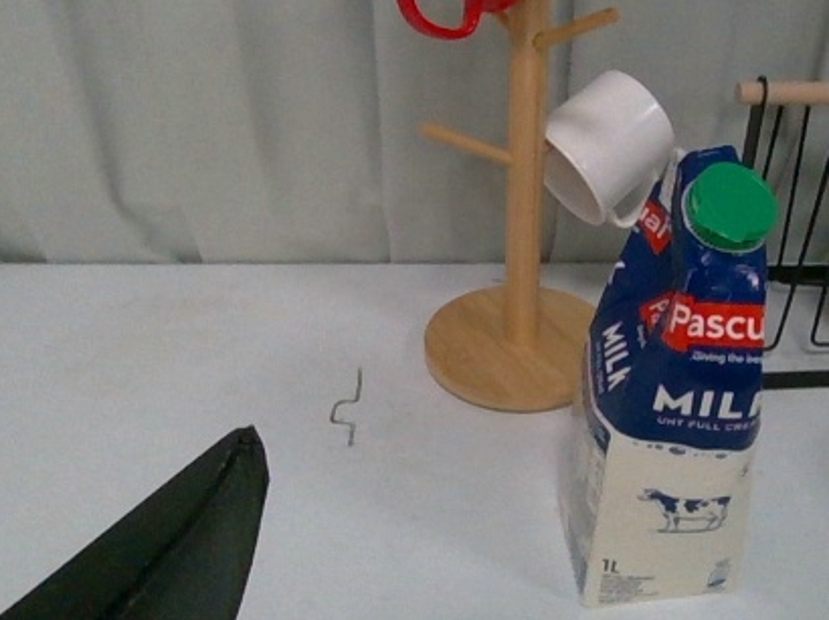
Which way is the milk, left or right of the gripper jaws? Answer in a sentence.
Answer:
The milk lies to the gripper's right.
How far ahead along the tool axis is the milk from the TCP? Roughly is fine. Answer in a sentence.
Answer:
To be level with the milk, the gripper must still advance 6 inches.
In a straight line, how far is the mug tree from the fingertips? Roughly is fine. Answer in a sentence.
Answer:
The mug tree lies roughly 16 inches from the fingertips.
